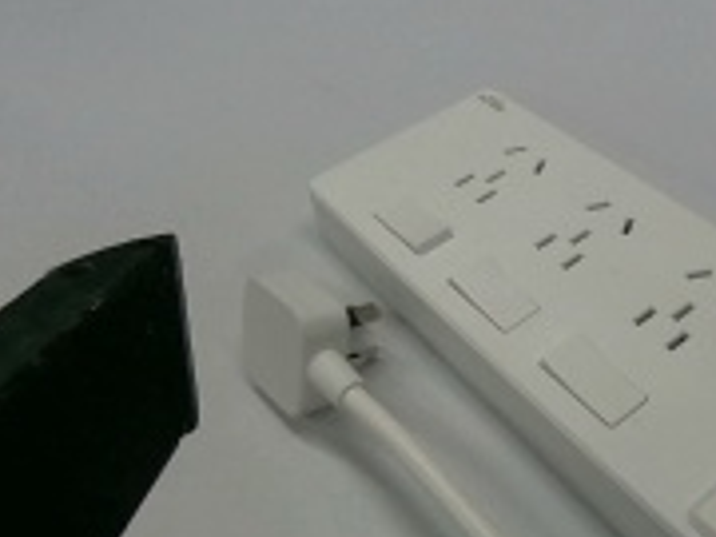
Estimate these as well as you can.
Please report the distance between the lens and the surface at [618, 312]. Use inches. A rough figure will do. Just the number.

10

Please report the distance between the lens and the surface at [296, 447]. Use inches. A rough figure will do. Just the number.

10

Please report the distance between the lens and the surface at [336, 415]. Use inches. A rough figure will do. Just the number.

11

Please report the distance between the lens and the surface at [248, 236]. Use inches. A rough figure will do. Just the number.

13

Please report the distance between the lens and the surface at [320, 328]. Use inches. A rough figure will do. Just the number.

10

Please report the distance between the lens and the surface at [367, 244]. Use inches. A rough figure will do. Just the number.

11

